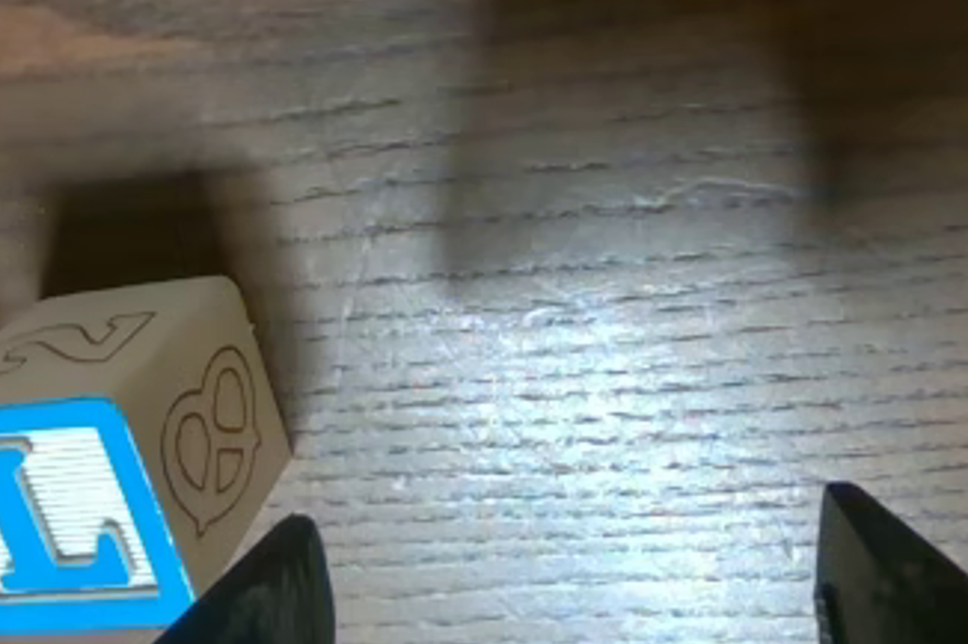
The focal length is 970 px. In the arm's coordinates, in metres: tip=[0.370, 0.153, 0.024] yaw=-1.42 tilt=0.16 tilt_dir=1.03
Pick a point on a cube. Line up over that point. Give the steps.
Cube: pixel (90, 449)
Where the gripper would land: (578, 414)
Gap right in the image ≈ -0.049 m
Gap up in the image ≈ 0.009 m, after correcting for the viewing angle (in raw pixels, the point is below the landing spot)
Image right, in the arm's axes = (cos(yaw), sin(yaw)) = (cos(-1.42), sin(-1.42)) = (0.150, -0.989)
Image up, in the arm's axes = (-sin(yaw), cos(yaw)) = (0.989, 0.150)
Move = gap right × image right + gap up × image up = -0.049 × (0.150, -0.989) + 0.009 × (0.989, 0.150) = (0.002, 0.050) m
Target = tip + move = (0.370, 0.153) + (0.002, 0.050) = (0.372, 0.203) m
Length of the move = √(0.002² + 0.050²) = 0.050 m
Lined up to begin with (within 0.02 m)? 0.050 ≥ 0.02, so no
